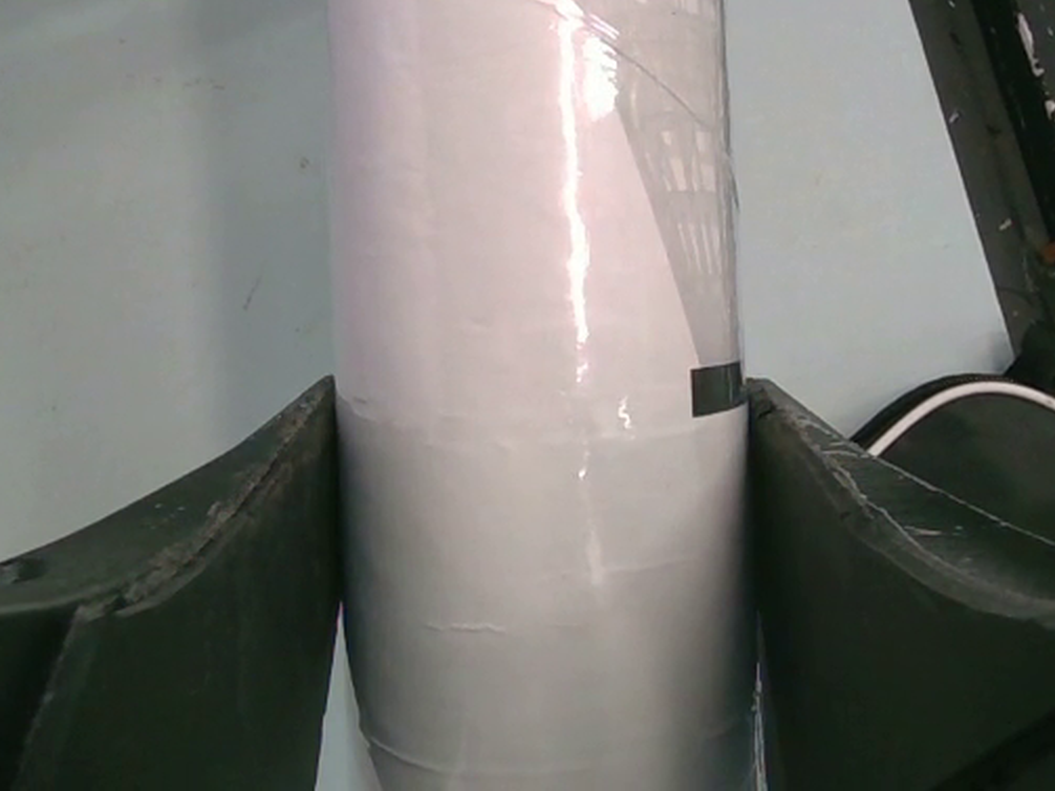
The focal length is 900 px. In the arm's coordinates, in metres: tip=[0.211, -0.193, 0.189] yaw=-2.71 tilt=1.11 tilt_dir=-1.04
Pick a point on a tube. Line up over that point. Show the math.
Tube: at (529, 160)
Spot straight below the gripper: (553, 398)
Offset right in the picture ≈ 0.009 m, after correcting for the viewing angle (in raw pixels, the point is left of the landing spot)
Offset up in the picture ≈ 0.024 m
Picture right, in the arm's axes = (cos(yaw), sin(yaw)) = (cos(-2.71), sin(-2.71)) = (-0.908, -0.418)
Picture up, in the arm's axes = (-sin(yaw), cos(yaw)) = (0.418, -0.908)
Move = offset right × picture right + offset up × picture up = 0.009 × (-0.908, -0.418) + 0.024 × (0.418, -0.908) = (0.002, -0.026) m
Goal = tip + move = (0.211, -0.193) + (0.002, -0.026) = (0.213, -0.219) m
Distance to move = √(0.002² + (-0.026)²) = 0.026 m
Lined up before moving (within 0.02 m)? 0.026 ≥ 0.02, so no
